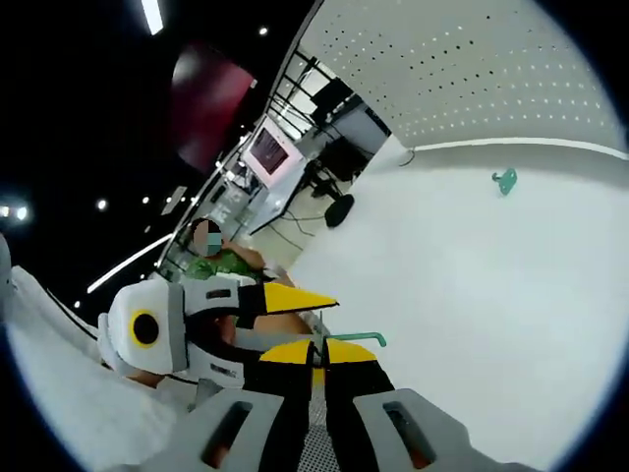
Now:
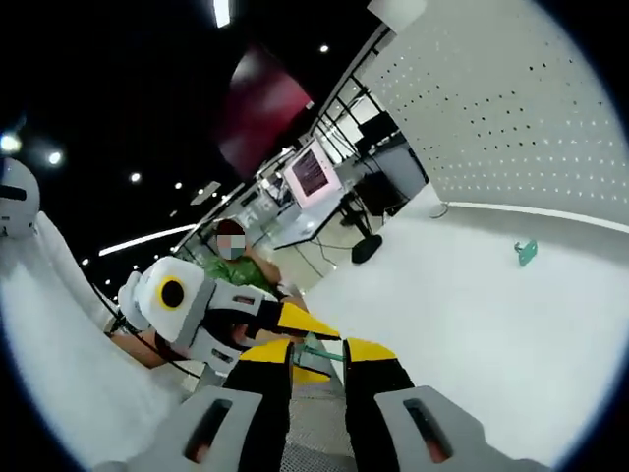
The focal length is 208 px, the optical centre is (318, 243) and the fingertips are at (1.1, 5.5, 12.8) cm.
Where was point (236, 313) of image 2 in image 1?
[217, 310]
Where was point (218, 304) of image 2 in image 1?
[194, 308]
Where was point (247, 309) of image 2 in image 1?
[226, 303]
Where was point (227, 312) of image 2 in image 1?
[207, 312]
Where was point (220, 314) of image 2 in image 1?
[201, 317]
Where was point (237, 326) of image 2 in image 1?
[223, 321]
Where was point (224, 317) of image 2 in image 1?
[206, 318]
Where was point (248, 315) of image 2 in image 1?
[230, 308]
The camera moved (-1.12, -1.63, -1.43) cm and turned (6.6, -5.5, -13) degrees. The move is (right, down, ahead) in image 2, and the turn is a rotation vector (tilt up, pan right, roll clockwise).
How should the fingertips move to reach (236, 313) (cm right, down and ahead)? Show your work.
Match in image 1: (217, 310)
Lens distortion: too large to triangulate
Depth by eye ≈ 17.1 cm
Right of the camera ≈ -7.4 cm
Down from the camera ≈ 6.4 cm
Offset = (right, down, depth) − fingertips = (-7.4, 6.4, 17.1) − (1.1, 5.5, 12.8) = (-8.5, 0.9, 4.3) cm
Would closing now pinch that exact spot? no
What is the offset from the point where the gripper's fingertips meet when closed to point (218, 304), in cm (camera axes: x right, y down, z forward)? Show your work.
Match in image 1: (194, 308)
Lens distortion: too large to triangulate
Depth by eye ≈ 17.5 cm
Right of the camera ≈ -9.4 cm
Down from the camera ≈ 5.8 cm
Offset = (right, down, depth) − fingertips = (-9.4, 5.8, 17.5) − (1.1, 5.5, 12.8) = (-10.5, 0.3, 4.7) cm
Would closing now pinch that exact spot? no
